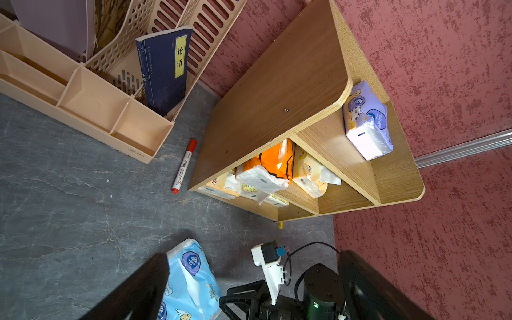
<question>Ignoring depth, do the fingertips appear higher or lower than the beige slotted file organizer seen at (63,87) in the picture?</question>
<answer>lower</answer>
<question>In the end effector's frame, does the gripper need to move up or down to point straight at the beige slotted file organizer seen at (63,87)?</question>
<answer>up</answer>
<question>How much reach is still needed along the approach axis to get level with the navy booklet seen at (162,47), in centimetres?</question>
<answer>34.0 cm</answer>
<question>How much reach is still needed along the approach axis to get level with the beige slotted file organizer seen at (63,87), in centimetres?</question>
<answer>25.4 cm</answer>
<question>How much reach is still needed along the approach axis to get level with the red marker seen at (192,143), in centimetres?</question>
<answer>38.6 cm</answer>
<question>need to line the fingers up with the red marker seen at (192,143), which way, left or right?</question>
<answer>left</answer>
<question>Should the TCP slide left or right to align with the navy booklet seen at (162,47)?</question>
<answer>left</answer>
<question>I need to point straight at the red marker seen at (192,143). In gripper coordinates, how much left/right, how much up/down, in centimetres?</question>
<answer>left 16.4 cm / down 9.7 cm</answer>
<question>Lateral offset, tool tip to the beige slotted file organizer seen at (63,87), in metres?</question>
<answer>left 0.318 m</answer>
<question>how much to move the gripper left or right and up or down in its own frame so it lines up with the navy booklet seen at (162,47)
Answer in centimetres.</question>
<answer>left 17.7 cm / up 11.1 cm</answer>
